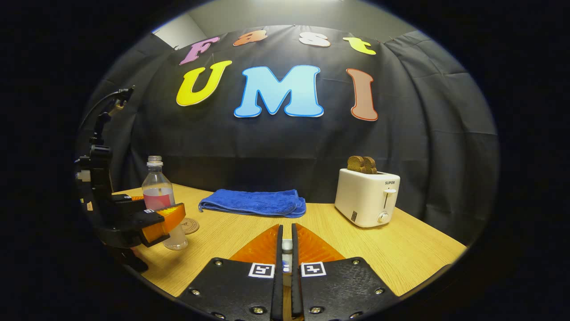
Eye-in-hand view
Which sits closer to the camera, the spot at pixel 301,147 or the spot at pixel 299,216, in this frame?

The spot at pixel 299,216

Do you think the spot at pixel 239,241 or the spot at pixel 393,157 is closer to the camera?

The spot at pixel 239,241

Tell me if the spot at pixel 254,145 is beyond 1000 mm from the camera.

No

